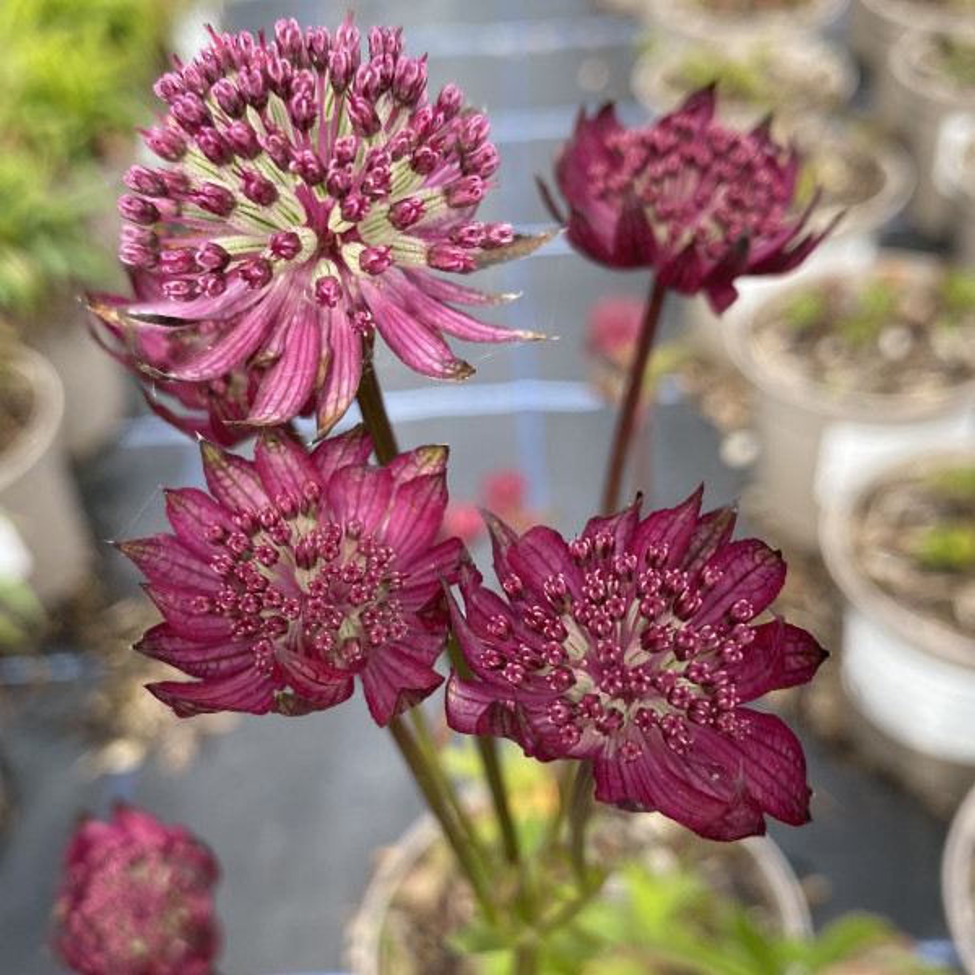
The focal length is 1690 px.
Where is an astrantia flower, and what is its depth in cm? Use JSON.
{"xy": [314, 213], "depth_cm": 15.2}
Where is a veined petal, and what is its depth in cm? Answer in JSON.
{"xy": [291, 372], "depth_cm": 14.7}
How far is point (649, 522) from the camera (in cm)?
14.9
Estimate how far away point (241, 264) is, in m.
0.149
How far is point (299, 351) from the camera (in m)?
0.148
